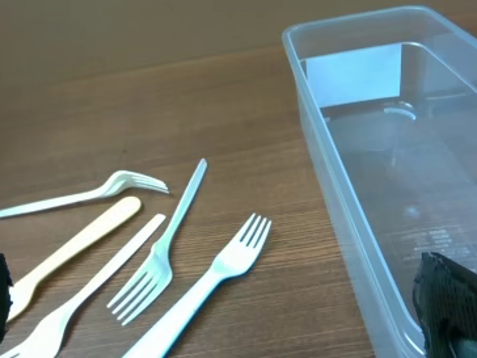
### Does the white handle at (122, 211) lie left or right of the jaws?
Should be left.

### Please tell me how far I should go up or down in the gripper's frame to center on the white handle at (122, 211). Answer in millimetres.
It's 155mm down in the gripper's frame.

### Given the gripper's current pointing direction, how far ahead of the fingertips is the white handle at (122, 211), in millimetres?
222mm more.

